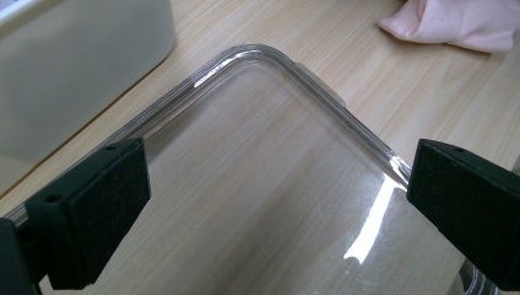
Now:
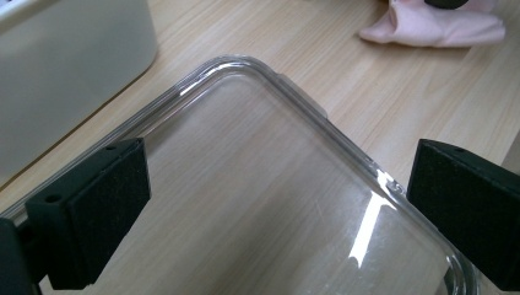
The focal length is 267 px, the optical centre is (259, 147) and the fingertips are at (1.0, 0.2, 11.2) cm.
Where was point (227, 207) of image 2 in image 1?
[247, 194]
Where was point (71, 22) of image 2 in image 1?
[97, 8]
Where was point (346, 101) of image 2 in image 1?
[363, 90]
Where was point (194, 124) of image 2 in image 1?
[213, 113]
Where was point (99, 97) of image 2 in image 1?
[120, 86]
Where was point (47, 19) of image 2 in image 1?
[74, 4]
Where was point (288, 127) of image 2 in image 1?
[306, 115]
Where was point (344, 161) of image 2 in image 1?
[362, 150]
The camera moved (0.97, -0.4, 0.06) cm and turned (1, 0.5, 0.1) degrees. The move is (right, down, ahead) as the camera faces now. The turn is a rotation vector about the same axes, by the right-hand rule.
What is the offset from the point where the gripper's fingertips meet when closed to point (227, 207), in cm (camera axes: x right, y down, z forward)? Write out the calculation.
In image 1: (247, 194)
Lens distortion: small
Without the rotation = (247, 194) rotated by (-1, -0.5, -0.1) degrees = (245, 199)
Disparity in x = 245 - 227 = 18 px
Pixels from centre = 245 - 259 = -14 px
Depth = (focal length · move right - pixels from centre · move ahead) / disparity = (267 · 0.97 - (-14) · 0.06) / 18 = (258.99 - (-0.84)) / 18 = 259.83 / 18 = 14.4 cm
Right of the camera = (x - centre x) · depth / focal length = (227 - 259) · 14.4 / 267 = -1.7 cm
Down from the camera = (y - centre y) · depth / focal length = (207 - 147) · 14.4 / 267 = 3.2 cm
From the fingertips = (right, down, depth) - fingertips = (-1.7, 3.2, 14.4) - (1.0, 0.2, 11.2) = (-2.7, 3.0, 3.2) cm
Between the fingers? no
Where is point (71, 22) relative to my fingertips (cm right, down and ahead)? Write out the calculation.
In image 1: (97, 8)
Lens distortion: small
Without the rotation = (97, 8) rotated by (-1, -0.5, -0.1) degrees = (95, 13)
Disparity in x = 95 - 71 = 24 px
Pixels from centre = 95 - 259 = -164 px
Depth = (focal length · move right - pixels from centre · move ahead) / disparity = (267 · 0.97 - (-164) · 0.06) / 24 = (258.99 - (-9.84)) / 24 = 268.83 / 24 = 11.2 cm
Right of the camera = (x - centre x) · depth / focal length = (71 - 259) · 11.2 / 267 = -7.9 cm
Down from the camera = (y - centre y) · depth / focal length = (22 - 147) · 11.2 / 267 = -5.2 cm
From the fingertips = (right, down, depth) - fingertips = (-7.9, -5.2, 11.2) - (1.0, 0.2, 11.2) = (-8.9, -5.4, 0.0) cm
Between the fingers? no
